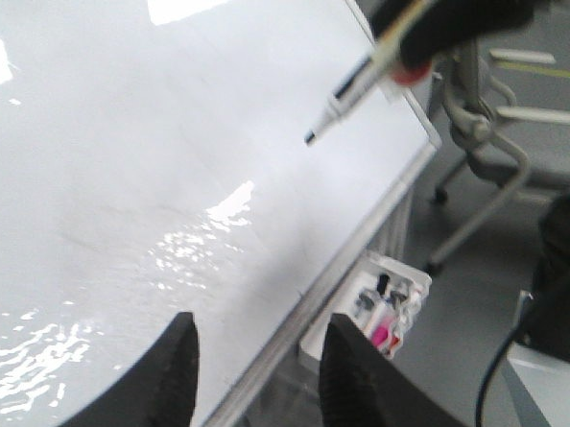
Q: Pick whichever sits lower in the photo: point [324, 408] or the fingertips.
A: point [324, 408]
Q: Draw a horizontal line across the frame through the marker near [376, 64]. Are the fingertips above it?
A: no
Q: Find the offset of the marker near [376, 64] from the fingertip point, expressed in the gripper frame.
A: 2.6 inches right, 2.2 inches up, 7.2 inches forward
